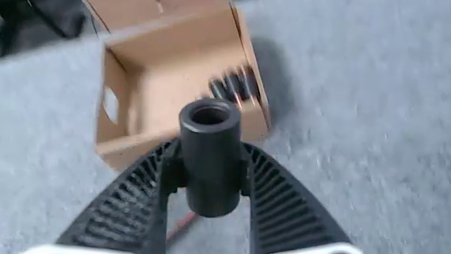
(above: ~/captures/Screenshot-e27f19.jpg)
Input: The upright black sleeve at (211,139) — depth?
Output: 0.110 metres.
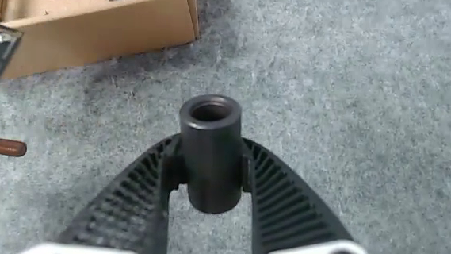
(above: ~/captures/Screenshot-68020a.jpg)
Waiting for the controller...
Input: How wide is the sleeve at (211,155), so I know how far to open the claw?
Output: 0.019 metres.
